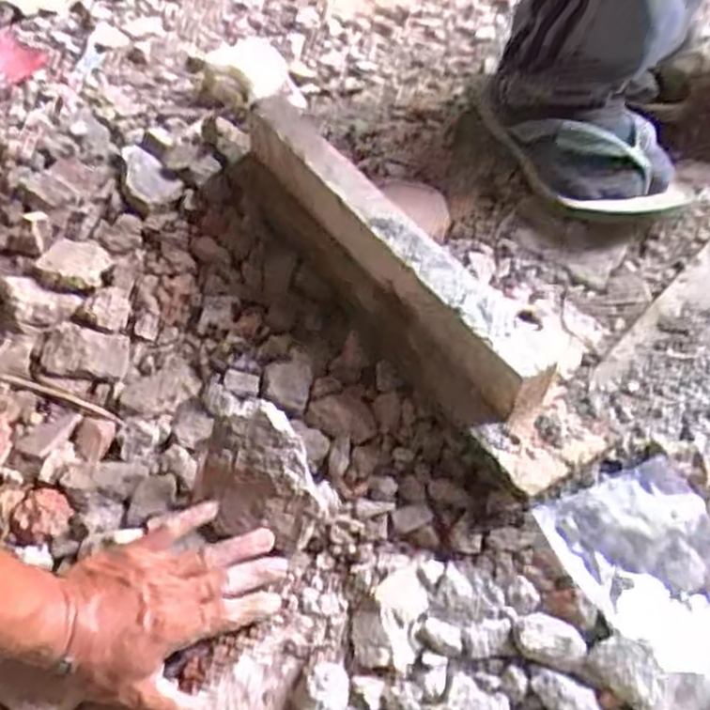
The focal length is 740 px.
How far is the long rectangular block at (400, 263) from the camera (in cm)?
62.6
